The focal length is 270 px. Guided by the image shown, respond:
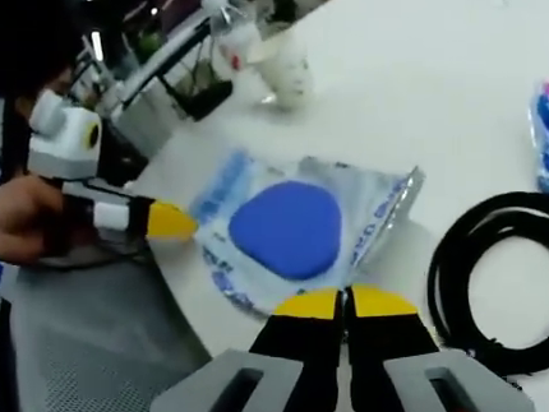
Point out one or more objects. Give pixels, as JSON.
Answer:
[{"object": "coiled black cable", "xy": [524, 278]}]

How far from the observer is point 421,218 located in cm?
15.6

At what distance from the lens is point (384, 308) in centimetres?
8.3

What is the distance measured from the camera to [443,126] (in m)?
0.180

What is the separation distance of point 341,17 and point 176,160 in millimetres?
437

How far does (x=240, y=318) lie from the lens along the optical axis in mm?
195

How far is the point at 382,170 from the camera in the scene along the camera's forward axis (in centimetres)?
19.5

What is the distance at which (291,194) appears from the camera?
7.83 inches

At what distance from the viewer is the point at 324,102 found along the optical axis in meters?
0.291

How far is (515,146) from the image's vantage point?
13.3 cm

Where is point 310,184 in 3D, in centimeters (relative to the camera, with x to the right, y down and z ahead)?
(2.6, -1.6, 19.6)

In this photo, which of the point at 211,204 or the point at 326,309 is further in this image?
the point at 211,204

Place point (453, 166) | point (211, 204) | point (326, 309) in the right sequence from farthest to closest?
point (211, 204)
point (453, 166)
point (326, 309)

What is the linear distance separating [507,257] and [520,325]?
0.043 metres

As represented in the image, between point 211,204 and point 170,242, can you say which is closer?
point 211,204

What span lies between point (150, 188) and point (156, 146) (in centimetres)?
144.7

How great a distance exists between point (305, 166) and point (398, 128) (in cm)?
8.8

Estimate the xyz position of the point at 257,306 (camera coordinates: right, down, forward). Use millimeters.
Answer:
(-14, 68, 174)
